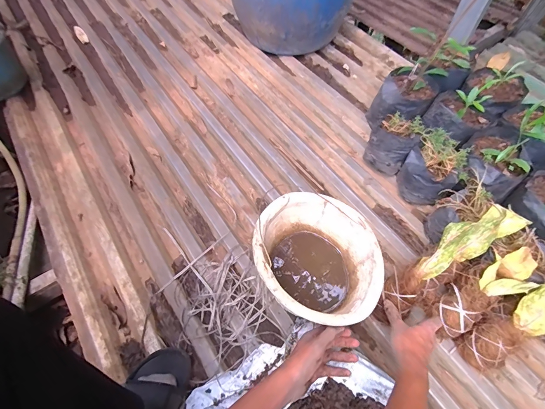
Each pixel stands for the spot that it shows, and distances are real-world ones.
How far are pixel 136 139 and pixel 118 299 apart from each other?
502mm

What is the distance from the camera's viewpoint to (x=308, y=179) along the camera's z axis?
865mm

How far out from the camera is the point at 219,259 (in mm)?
750

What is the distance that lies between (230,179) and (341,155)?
0.337 metres

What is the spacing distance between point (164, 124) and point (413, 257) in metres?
0.819

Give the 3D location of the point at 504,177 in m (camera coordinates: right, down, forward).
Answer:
(0.531, -0.063, 0.698)

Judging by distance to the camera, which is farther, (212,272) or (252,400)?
(212,272)

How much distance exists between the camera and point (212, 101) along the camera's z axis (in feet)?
3.418

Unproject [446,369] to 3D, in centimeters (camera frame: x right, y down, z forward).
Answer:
(35.3, 33.5, 62.0)

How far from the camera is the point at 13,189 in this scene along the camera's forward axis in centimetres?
91.4

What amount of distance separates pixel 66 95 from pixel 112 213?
56.4 centimetres

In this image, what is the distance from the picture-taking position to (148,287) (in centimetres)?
71.7

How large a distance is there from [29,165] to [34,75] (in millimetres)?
397

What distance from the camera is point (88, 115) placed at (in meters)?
1.016

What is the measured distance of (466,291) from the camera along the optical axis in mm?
579

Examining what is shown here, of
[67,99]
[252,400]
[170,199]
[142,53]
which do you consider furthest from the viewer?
[142,53]

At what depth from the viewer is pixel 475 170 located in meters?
0.709

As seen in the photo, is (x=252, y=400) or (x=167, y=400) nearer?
(x=252, y=400)

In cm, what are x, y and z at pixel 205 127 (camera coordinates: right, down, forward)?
(-21.4, -24.4, 96.9)

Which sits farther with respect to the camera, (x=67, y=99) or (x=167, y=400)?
(x=67, y=99)

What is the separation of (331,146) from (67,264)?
76.7 cm

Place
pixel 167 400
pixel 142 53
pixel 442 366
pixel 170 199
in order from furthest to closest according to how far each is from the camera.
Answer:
1. pixel 142 53
2. pixel 170 199
3. pixel 442 366
4. pixel 167 400

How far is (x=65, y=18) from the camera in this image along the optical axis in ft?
4.161
